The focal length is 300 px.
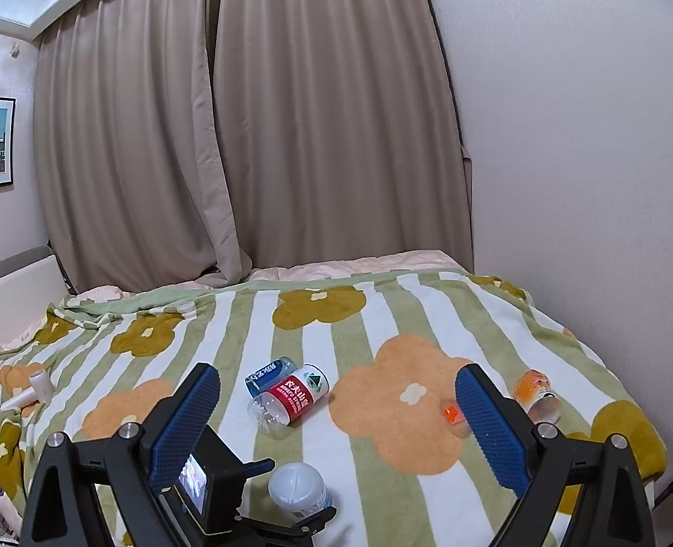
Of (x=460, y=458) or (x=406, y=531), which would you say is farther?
(x=460, y=458)

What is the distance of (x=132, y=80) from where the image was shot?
904mm

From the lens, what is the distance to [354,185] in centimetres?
115.1

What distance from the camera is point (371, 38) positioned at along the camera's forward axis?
3.141 feet

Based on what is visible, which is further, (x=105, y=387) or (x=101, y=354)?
(x=101, y=354)

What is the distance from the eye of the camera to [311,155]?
3.665 ft

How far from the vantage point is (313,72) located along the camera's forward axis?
38.99 inches

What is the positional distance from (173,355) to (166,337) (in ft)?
0.368

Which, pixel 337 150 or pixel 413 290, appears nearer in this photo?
pixel 413 290

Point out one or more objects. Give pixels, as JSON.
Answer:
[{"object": "hairdryer", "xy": [34, 387]}]

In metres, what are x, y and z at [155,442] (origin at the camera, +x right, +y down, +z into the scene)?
(-0.052, 0.048, 0.064)

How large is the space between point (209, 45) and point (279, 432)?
1427mm

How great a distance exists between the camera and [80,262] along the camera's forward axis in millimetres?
1063

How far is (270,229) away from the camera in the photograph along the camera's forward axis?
119.8cm

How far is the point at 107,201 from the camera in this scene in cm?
103.2

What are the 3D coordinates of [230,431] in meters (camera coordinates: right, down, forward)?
(-0.159, 0.234, 0.380)

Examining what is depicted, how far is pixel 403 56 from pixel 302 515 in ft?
4.504

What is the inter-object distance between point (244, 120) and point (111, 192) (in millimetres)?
682
